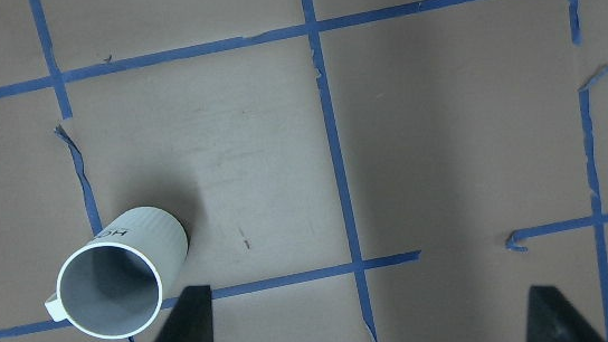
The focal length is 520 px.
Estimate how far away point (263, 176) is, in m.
0.492
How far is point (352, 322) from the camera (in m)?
0.518
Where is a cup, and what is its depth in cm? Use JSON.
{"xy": [113, 284], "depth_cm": 47.0}
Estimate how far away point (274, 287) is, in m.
0.511
